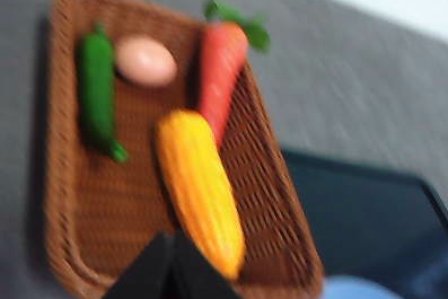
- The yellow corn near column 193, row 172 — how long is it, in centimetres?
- I'd guess 13.9 centimetres.
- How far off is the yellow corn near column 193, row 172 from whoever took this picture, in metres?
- Roughly 0.387 metres from the viewpoint.
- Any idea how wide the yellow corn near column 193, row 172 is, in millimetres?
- Maybe 45 millimetres.
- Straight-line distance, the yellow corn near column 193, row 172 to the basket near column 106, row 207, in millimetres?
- About 71 millimetres, straight-line.
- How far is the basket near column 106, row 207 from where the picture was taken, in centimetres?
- The camera is 38.6 centimetres from the basket near column 106, row 207.
